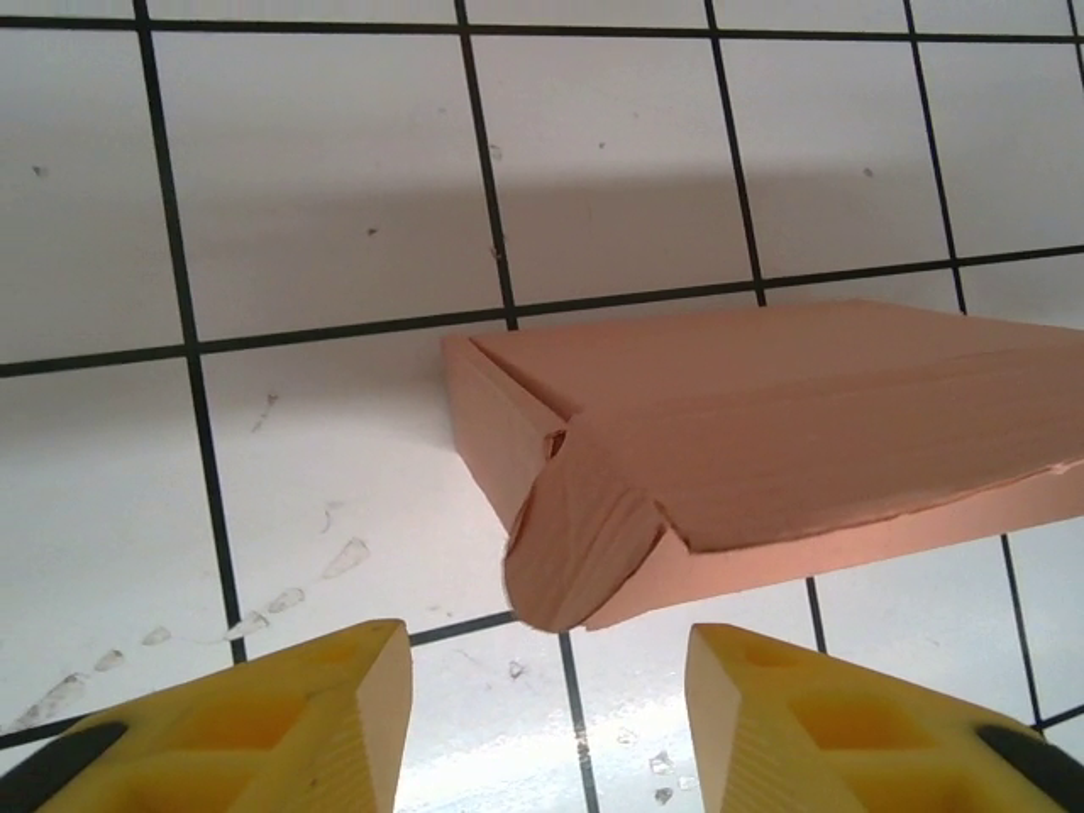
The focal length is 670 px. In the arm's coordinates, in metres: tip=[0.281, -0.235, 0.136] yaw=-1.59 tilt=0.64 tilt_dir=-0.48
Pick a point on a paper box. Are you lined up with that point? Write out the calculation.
Paper box: at (920, 441)
Going straight down, the gripper lands at: (419, 554)
Gap right in the image: about 0.062 m
Gap up in the image: about 0.031 m
Image right, in the arm's axes = (cos(yaw), sin(yaw)) = (cos(-1.59), sin(-1.59)) = (-0.019, -1.000)
Image up, in the arm's axes = (-sin(yaw), cos(yaw)) = (1.000, -0.019)
Move = gap right * image right + gap up * image up = 0.062 * (-0.019, -1.000) + 0.031 * (1.000, -0.019) = (0.030, -0.063) m
New position = tip + move = (0.281, -0.235) + (0.030, -0.063) = (0.311, -0.298) m
Distance to move = sqrt(0.030^2 + (-0.063)^2) = 0.070 m
Lined up (within 0.02 m)? 0.070 >= 0.02, so no
